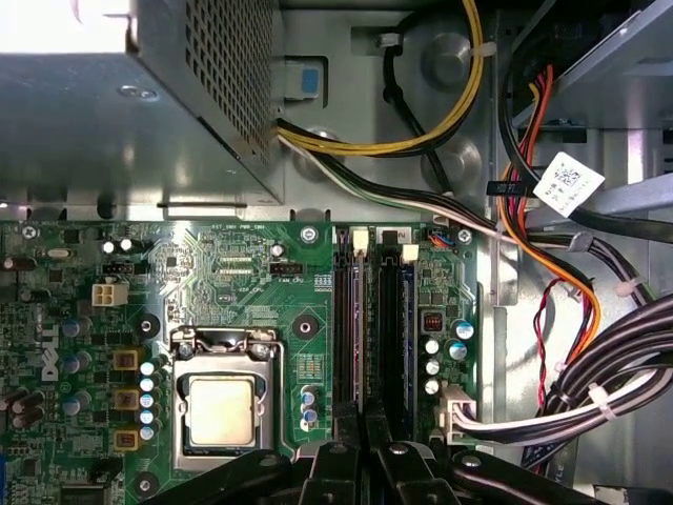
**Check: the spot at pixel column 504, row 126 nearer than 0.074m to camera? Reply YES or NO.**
NO

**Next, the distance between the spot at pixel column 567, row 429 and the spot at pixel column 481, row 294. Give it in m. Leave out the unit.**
0.080

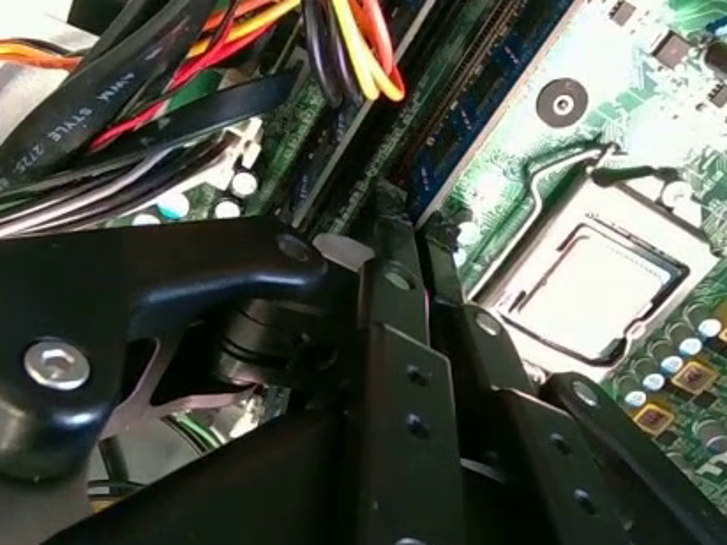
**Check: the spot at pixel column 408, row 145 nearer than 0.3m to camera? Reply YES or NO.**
YES

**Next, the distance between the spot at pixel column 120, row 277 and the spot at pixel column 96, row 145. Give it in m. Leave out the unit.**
0.035

